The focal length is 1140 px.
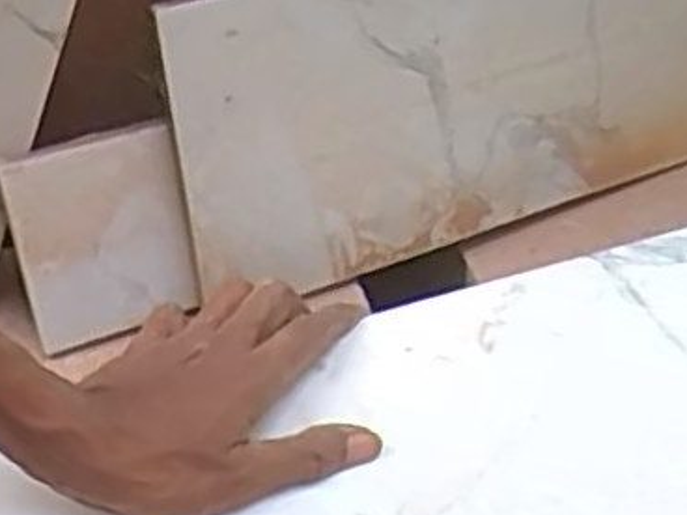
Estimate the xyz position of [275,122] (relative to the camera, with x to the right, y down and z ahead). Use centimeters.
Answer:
(-3.1, -6.2, 53.0)

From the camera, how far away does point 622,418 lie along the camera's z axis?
1.703 ft

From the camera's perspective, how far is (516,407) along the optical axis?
0.523 m

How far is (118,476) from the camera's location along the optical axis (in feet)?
1.481

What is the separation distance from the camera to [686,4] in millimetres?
612

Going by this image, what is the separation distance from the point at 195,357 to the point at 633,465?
200 mm

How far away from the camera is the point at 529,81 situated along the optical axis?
23.13 inches

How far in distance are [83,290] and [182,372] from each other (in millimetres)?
78

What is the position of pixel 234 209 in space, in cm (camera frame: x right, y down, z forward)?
(-5.2, -2.2, 54.3)

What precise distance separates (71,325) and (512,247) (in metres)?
0.246

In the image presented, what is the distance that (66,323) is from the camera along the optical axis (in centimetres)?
53.2

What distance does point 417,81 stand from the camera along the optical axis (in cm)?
55.8

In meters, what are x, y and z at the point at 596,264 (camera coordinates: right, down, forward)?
(0.129, 0.004, 0.582)

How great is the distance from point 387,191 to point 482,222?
0.069 m

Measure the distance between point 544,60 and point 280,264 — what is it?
0.559 ft

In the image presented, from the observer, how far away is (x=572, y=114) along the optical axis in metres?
0.613

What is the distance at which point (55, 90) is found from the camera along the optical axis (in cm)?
51.7
